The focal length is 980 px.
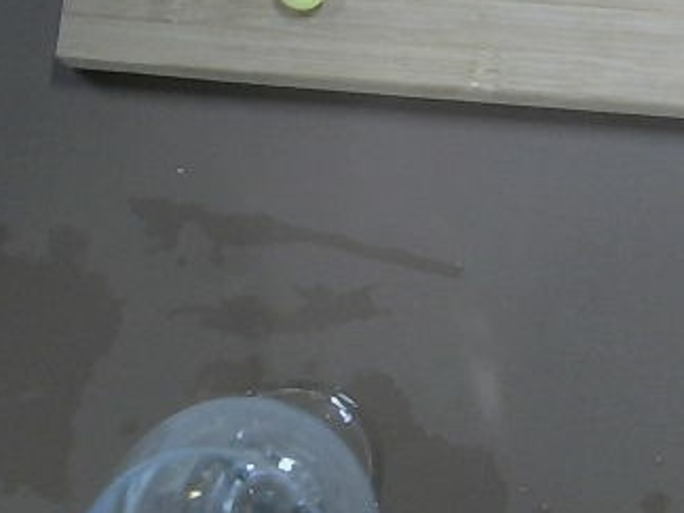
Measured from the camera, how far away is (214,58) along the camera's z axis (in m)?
0.41

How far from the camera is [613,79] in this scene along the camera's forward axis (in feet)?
1.32

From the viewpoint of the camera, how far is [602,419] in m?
0.41

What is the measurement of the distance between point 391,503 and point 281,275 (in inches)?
4.12

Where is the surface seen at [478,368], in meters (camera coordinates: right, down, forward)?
(0.057, 0.046, 0.412)

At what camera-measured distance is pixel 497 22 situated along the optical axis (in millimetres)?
408

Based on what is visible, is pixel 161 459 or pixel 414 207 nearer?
pixel 161 459

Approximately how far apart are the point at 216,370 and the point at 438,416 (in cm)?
9.5

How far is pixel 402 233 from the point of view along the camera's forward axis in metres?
0.42

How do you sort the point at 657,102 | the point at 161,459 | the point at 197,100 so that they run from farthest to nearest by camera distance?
1. the point at 197,100
2. the point at 657,102
3. the point at 161,459

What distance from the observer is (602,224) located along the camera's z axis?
16.29 inches

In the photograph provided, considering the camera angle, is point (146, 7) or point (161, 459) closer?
point (161, 459)

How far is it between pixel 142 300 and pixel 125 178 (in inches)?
2.15

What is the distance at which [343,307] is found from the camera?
0.42 metres

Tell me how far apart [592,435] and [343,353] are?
0.11m

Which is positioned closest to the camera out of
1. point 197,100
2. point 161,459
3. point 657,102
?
point 161,459

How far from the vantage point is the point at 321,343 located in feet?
1.37

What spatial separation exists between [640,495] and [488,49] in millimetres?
193

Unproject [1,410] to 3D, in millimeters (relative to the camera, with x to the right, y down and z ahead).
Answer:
(-146, 66, 423)

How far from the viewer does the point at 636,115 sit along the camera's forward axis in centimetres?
41.6

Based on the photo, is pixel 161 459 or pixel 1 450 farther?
pixel 1 450

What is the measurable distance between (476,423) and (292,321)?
87 millimetres

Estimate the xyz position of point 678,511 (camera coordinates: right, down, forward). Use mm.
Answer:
(136, 103, 403)
